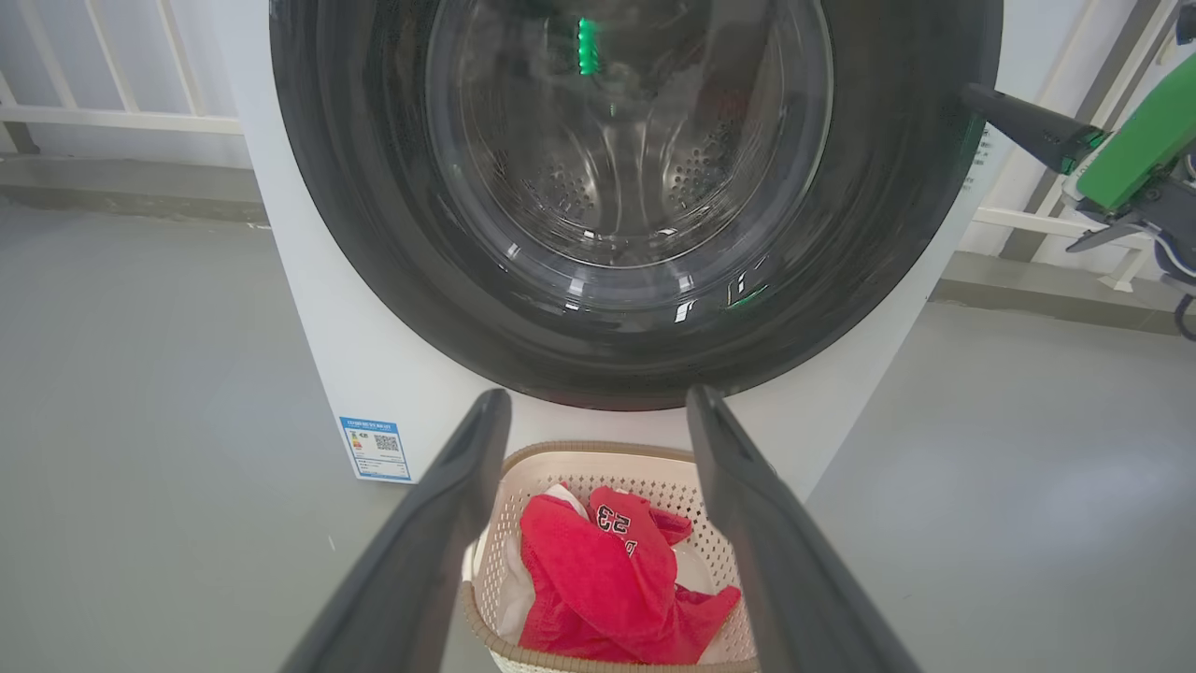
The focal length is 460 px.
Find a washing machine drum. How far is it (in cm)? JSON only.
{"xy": [633, 183], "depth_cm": 41.5}
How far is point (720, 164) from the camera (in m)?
0.392
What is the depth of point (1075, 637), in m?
0.549
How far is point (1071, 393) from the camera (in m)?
1.000
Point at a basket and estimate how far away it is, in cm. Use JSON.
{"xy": [649, 470], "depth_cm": 54.9}
